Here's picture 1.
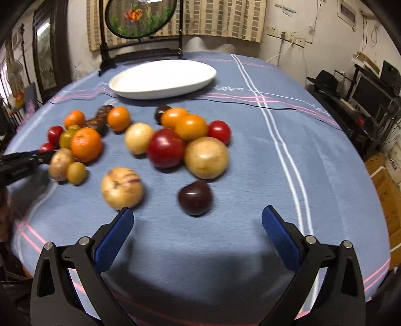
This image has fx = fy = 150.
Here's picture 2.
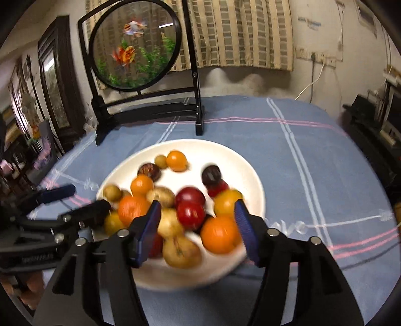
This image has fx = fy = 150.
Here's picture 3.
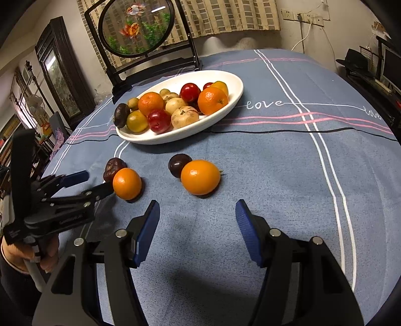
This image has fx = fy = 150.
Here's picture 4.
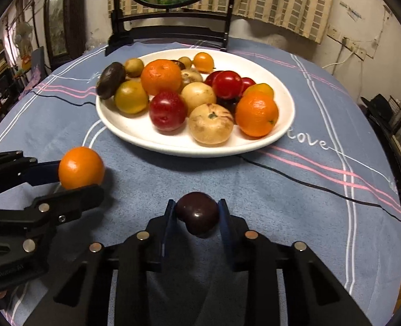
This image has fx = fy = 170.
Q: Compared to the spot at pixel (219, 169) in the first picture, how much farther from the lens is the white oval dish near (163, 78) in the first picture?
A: approximately 20.5 cm
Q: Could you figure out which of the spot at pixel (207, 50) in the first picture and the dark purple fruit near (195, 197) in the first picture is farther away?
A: the spot at pixel (207, 50) in the first picture
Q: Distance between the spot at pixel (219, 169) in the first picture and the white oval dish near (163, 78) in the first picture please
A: approximately 32.7 cm
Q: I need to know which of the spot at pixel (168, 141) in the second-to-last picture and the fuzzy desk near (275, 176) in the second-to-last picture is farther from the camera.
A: the spot at pixel (168, 141) in the second-to-last picture
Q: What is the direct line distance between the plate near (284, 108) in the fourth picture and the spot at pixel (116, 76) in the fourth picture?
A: approximately 19.7 cm
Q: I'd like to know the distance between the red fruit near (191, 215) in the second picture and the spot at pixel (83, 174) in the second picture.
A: approximately 33.6 cm
